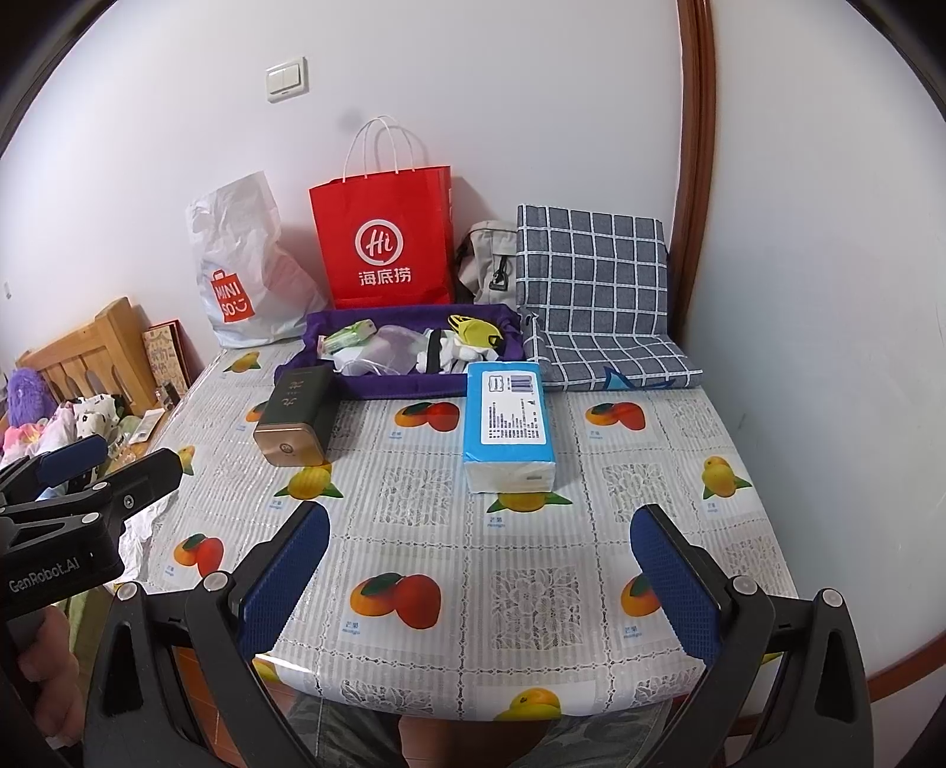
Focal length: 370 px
If you could just squeeze the blue tissue pack at pixel <507, 436> through an opening, would the checked grey cushion at pixel <589, 273> make it through that same opening? no
If you resized a life-size image of the blue tissue pack at pixel <507, 436> to match the actual dimensions of the checked grey cushion at pixel <589, 273>, would you be enlarging it? yes
